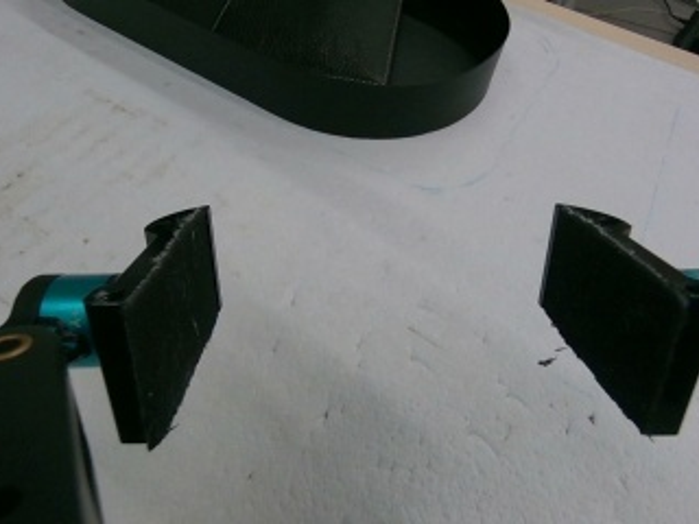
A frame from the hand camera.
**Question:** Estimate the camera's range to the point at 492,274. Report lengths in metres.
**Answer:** around 0.187 m

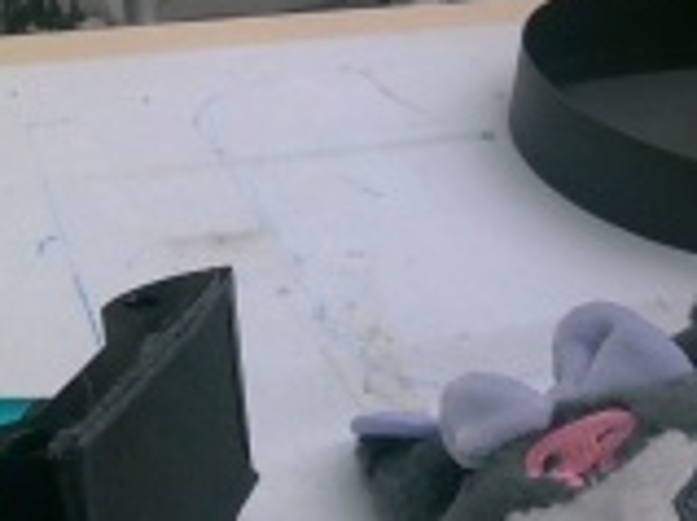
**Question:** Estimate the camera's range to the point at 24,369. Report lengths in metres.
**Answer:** around 0.230 m

